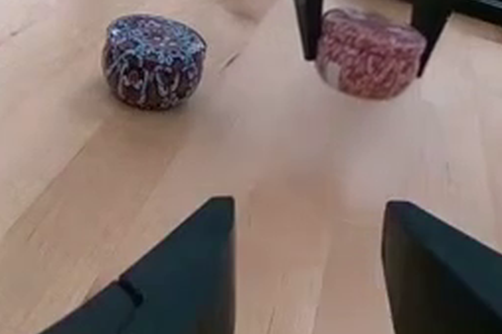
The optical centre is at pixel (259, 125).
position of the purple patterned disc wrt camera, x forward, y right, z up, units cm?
[37.2, -5.7, 4.1]
